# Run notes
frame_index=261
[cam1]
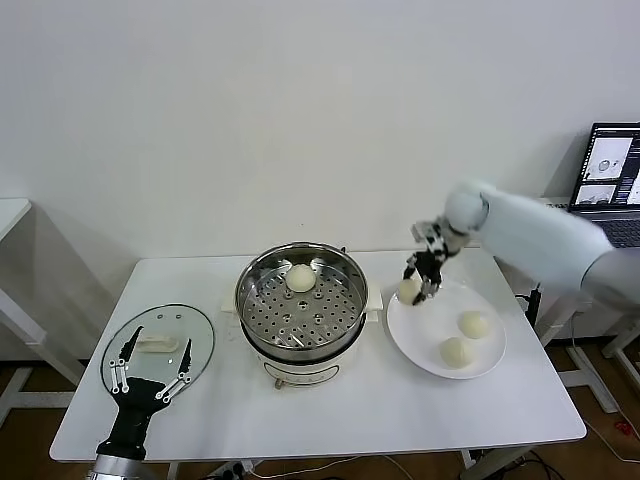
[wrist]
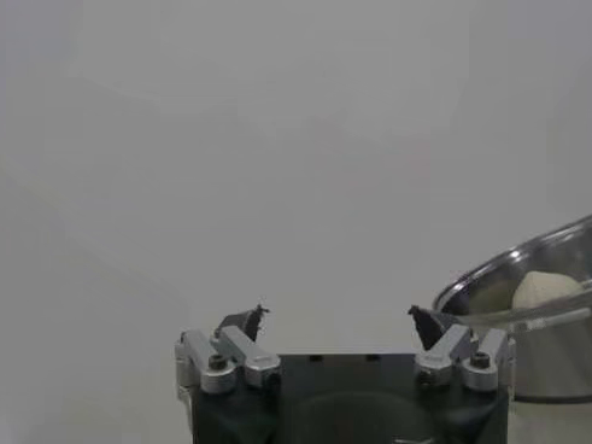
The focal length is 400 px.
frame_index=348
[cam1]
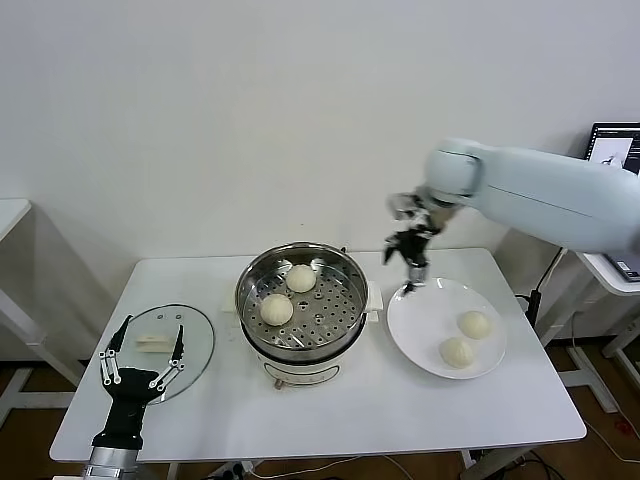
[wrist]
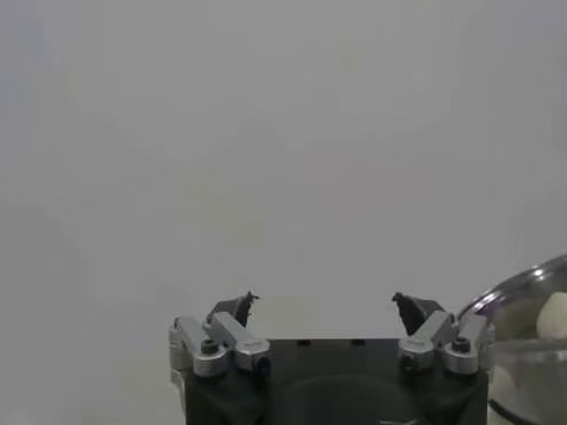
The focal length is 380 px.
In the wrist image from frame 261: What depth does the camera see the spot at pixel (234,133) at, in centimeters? Around 66.0 centimetres.
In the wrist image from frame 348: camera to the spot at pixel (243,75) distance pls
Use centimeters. Around 67.7 centimetres.
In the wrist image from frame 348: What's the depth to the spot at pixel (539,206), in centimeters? Around 62.9 centimetres.
